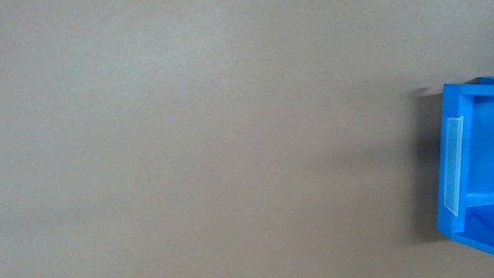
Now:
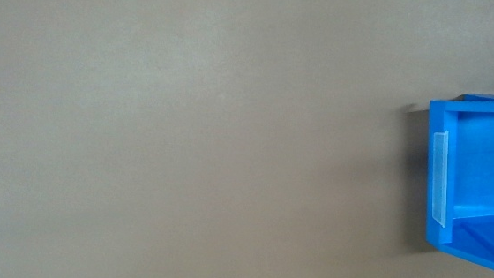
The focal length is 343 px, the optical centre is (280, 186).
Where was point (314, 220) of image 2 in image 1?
[321, 209]
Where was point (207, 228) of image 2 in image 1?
[211, 218]
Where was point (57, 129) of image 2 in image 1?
[53, 117]
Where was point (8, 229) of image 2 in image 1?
[6, 221]
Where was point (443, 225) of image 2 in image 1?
[455, 214]
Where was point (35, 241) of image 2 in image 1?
[34, 233]
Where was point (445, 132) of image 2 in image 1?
[460, 117]
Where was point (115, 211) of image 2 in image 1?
[115, 202]
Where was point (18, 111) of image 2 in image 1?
[11, 99]
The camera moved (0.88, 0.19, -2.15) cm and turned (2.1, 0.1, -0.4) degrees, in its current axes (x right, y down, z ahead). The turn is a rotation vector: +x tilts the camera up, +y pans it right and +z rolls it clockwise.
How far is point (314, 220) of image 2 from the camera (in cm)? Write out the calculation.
Same point in image 1: (321, 209)
Lens distortion: small
Without the rotation = (321, 209) rotated by (-2.1, -0.1, 0.4) degrees = (320, 222)
Disparity in x = 320 - 314 = 6 px, too small to triangulate
Depth ≈ 62.0 cm
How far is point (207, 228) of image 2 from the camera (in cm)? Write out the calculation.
Same point in image 1: (211, 218)
Lens distortion: small
Without the rotation = (211, 218) rotated by (-2.1, -0.1, 0.4) degrees = (210, 230)
Disparity in x = 210 - 207 = 3 px, too small to triangulate
Depth ≈ 63.1 cm
